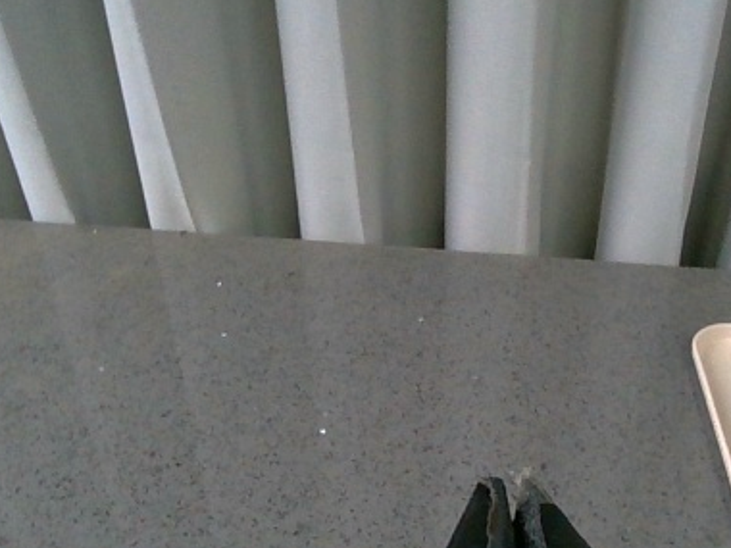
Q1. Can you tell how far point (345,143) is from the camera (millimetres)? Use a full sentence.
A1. In this image, the depth of point (345,143) is roughly 620 mm.

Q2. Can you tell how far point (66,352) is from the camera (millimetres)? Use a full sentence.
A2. In this image, the depth of point (66,352) is roughly 545 mm.

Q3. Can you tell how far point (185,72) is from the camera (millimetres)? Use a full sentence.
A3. In this image, the depth of point (185,72) is roughly 623 mm.

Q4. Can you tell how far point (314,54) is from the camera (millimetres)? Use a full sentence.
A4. In this image, the depth of point (314,54) is roughly 587 mm.

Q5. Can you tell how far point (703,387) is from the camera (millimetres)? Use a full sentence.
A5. In this image, the depth of point (703,387) is roughly 466 mm.

